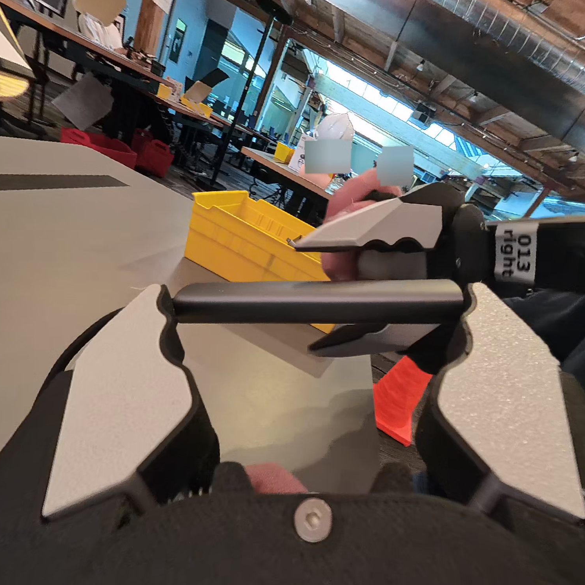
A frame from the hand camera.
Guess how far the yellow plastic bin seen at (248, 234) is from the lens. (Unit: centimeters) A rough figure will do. 47 cm.
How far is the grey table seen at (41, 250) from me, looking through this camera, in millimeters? 384 mm.
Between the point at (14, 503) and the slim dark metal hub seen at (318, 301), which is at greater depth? The slim dark metal hub seen at (318, 301).
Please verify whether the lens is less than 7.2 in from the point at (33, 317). No.
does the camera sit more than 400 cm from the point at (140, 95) No.
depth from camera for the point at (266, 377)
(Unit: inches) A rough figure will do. 14 in.
